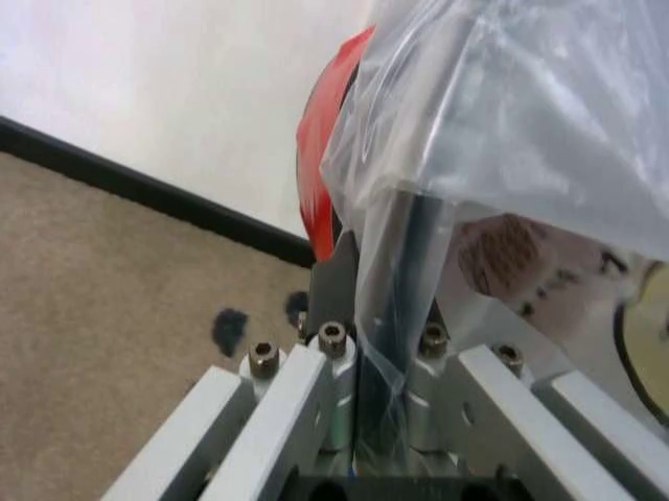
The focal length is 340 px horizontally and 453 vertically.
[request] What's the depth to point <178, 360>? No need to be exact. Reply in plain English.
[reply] 49 centimeters from the camera.
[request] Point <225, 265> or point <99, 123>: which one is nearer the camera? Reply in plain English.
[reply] Point <99, 123>, by the look of it.
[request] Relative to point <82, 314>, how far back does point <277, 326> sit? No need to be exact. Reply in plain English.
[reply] It's 11 centimeters deeper.
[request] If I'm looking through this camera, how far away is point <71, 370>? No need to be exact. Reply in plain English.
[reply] Looks like 43 centimeters.
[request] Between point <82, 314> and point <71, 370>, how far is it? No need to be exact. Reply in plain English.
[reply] Best guess: 6 centimeters.
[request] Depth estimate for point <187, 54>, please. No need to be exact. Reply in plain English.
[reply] 43 centimeters or so.
